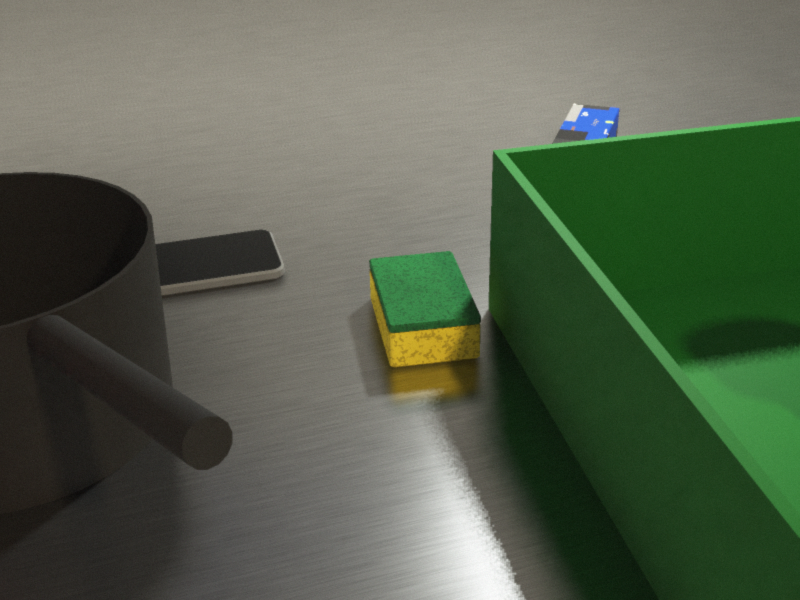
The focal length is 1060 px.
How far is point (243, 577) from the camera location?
53.1cm

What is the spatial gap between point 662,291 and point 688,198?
0.070 m

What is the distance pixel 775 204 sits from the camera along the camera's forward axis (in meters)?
0.752

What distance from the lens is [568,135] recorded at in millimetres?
920

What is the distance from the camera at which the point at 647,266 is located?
753 mm

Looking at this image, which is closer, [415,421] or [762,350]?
[415,421]

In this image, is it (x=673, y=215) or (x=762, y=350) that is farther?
(x=673, y=215)

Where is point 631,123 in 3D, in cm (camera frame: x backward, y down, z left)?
(-104.3, -17.3, -22.7)

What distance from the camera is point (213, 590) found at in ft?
1.720

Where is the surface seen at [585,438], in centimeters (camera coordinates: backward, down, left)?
(-58.6, 7.6, -10.2)

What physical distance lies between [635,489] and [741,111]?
0.650 meters

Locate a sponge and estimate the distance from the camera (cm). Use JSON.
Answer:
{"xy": [424, 309], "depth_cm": 68.6}

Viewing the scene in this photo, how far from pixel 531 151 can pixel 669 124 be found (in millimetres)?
403

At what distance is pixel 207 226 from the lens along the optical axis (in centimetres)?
86.7

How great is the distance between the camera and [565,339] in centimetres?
59.7

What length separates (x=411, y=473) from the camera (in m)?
0.597

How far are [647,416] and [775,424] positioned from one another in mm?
165

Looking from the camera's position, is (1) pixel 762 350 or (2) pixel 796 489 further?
(1) pixel 762 350
